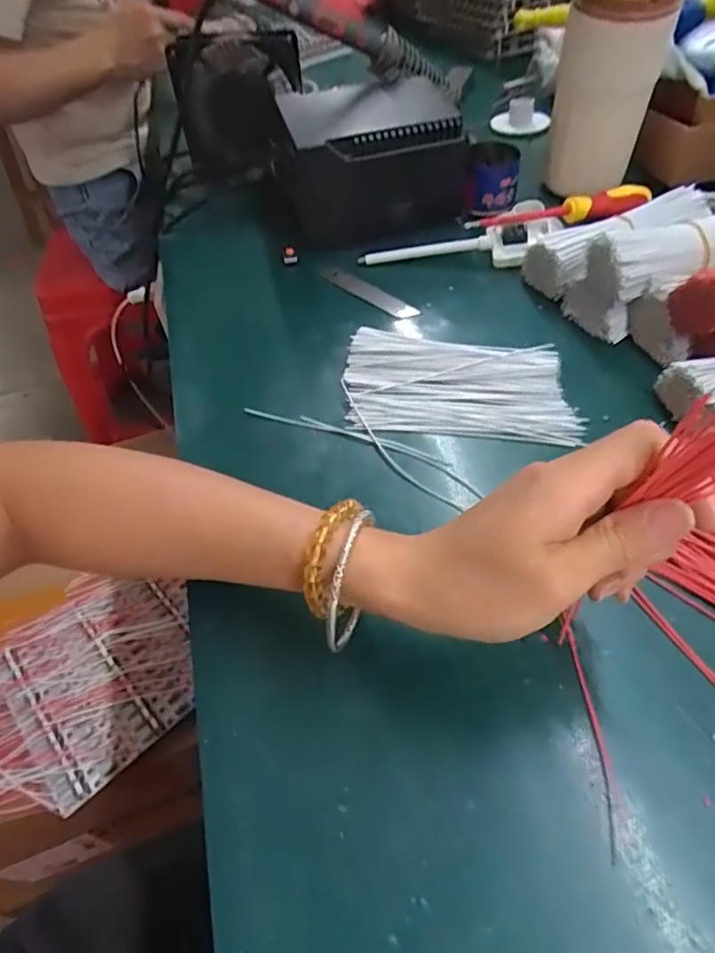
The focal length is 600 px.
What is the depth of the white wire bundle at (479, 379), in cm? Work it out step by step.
Edges: (347, 400), (586, 422)
Physical size across the line of sight: about 16.3 cm
Size in pixels = sqrt((586 - 347)^2 + (422 - 400)^2) = 240 px
Depth = focal length * physical size / size in pixels = 600 * 16.3 / 240 = 40.8 cm
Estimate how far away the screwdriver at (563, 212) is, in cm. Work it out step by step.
Edges: (474, 226), (648, 188)
Physical size across the line of sight: about 14.8 cm
Size in pixels = sqrt((648 - 474)^2 + (226 - 188)^2) = 178 px
Depth = focal length * physical size / size in pixels = 600 * 14.8 / 178 = 49.9 cm
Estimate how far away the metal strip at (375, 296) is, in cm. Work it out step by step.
Edges: (323, 269), (413, 317)
Physical size across the line of sight: about 8.4 cm
Size in pixels = sqrt((413 - 323)^2 + (317 - 269)^2) = 102 px
Depth = focal length * physical size / size in pixels = 600 * 8.4 / 102 = 49.4 cm
